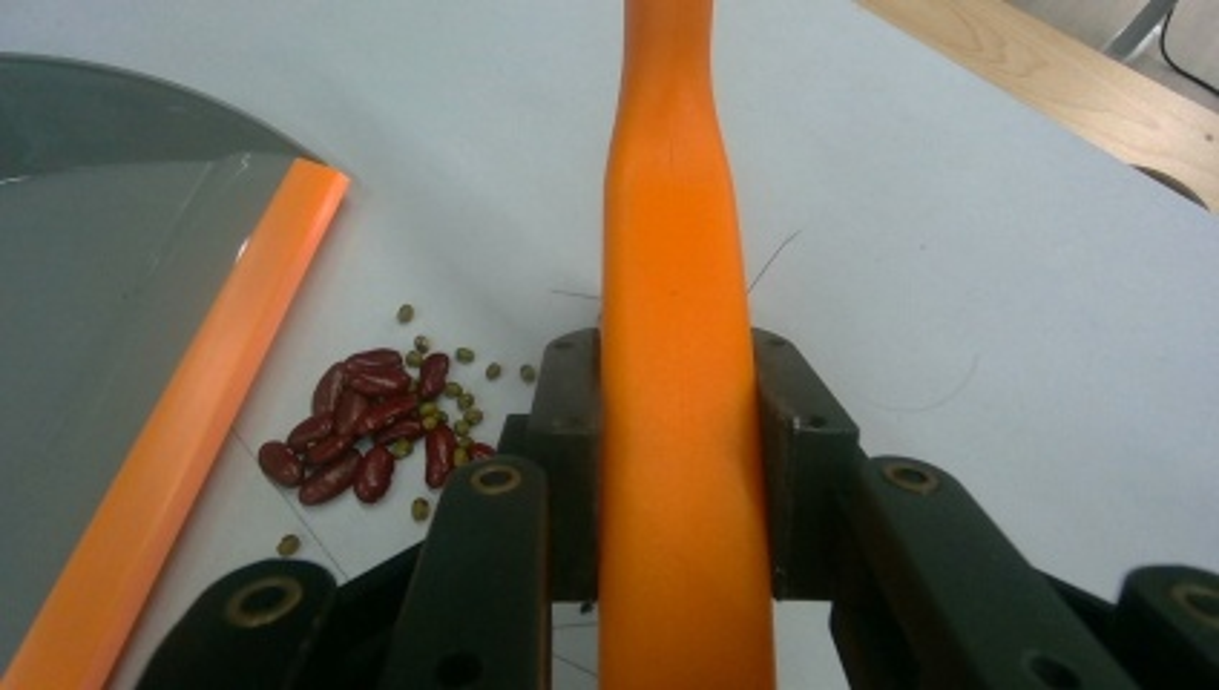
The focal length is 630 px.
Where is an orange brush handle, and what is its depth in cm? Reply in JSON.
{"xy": [688, 639], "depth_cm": 7.4}
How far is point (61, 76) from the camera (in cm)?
18.7
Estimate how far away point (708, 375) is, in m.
0.089
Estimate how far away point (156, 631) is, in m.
0.144
